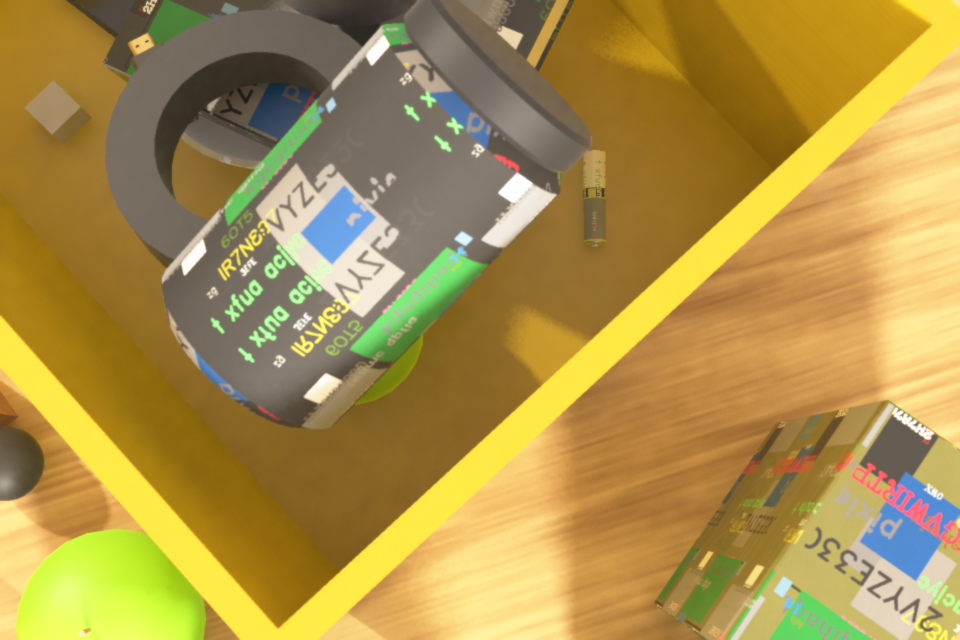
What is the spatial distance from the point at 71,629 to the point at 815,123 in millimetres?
371

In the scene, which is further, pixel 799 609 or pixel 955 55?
pixel 955 55

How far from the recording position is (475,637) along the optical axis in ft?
2.050

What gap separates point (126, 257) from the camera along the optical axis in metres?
0.643

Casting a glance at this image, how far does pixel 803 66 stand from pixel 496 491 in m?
0.238

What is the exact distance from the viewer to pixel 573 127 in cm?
43.1

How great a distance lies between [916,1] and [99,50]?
1.289 ft

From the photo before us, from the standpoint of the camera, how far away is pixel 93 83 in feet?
2.142

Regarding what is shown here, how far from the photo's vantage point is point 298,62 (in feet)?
1.773

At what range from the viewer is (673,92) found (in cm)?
65.3

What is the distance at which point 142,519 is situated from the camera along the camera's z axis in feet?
1.356

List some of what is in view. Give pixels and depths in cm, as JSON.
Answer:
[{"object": "cube", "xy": [58, 112], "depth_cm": 63.2}]

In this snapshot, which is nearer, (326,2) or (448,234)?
(448,234)

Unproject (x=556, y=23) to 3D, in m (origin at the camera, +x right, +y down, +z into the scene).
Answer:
(0.032, -0.125, 0.573)

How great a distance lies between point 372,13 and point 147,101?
96mm

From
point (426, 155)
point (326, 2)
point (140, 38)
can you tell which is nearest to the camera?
point (426, 155)

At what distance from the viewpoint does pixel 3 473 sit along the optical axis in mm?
601

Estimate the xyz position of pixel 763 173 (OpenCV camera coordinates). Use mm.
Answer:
(136, -70, 649)
